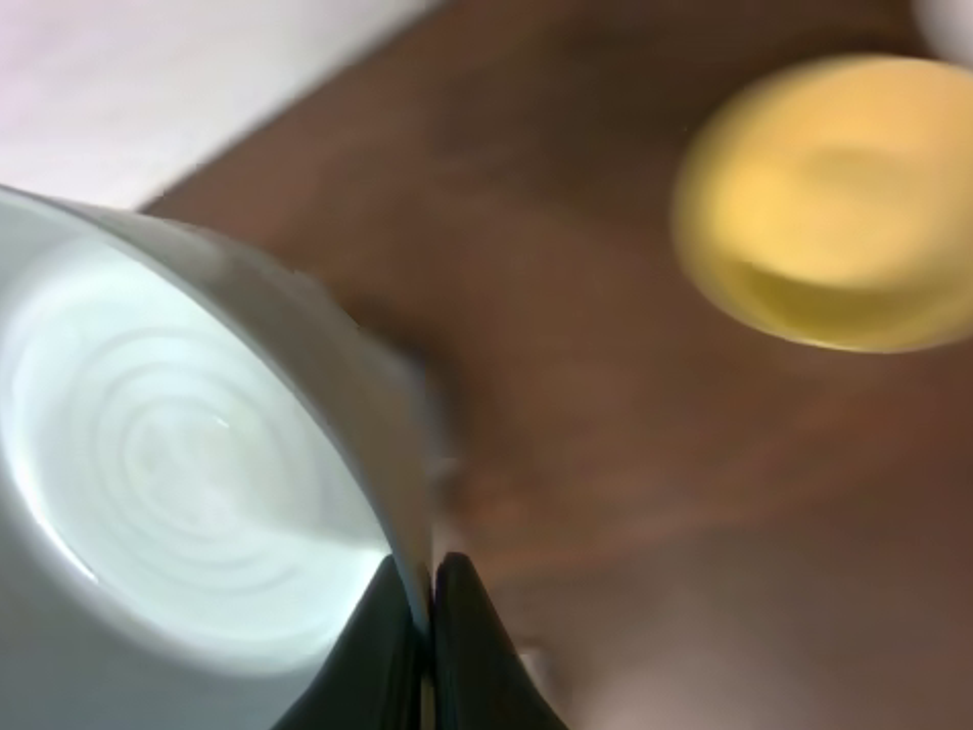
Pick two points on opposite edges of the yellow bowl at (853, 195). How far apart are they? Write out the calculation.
Actual size ≈ 13.1 cm
Edge pixels: (875, 56), (875, 352)
Apparent size = 352 − 56 = 296 px
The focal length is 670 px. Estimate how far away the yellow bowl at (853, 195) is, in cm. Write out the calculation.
Depth = focal length × actual size / apparent size = 670 × 13.1 / 296 = 29.7 cm
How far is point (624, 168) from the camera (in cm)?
34.8
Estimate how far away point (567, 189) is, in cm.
36.1
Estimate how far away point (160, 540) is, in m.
0.141
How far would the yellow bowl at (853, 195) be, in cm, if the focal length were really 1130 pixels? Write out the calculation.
Depth = focal length × actual size / apparent size = 1130 × 13.1 / 296 = 50.0 cm
